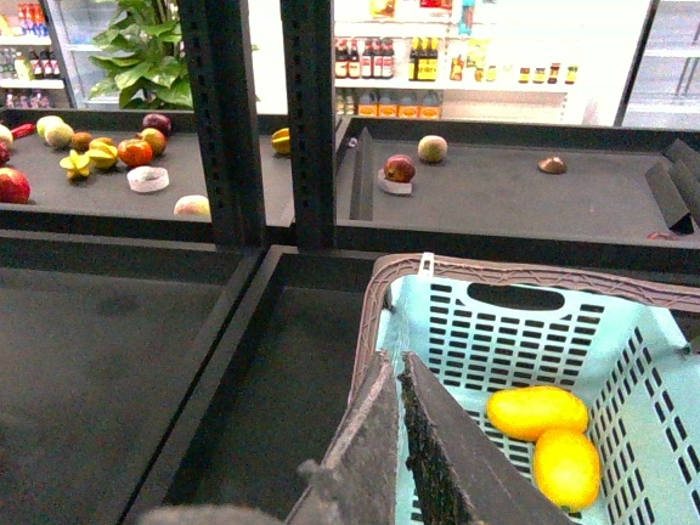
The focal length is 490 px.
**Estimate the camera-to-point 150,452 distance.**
Around 18.9 in

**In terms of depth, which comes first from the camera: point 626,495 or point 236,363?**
Point 626,495

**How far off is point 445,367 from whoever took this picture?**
Around 23.5 in

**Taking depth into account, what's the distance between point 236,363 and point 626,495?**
Around 17.5 in

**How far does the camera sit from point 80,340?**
Around 28.4 in

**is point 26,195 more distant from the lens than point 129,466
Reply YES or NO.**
YES

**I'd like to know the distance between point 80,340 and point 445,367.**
Around 21.1 in

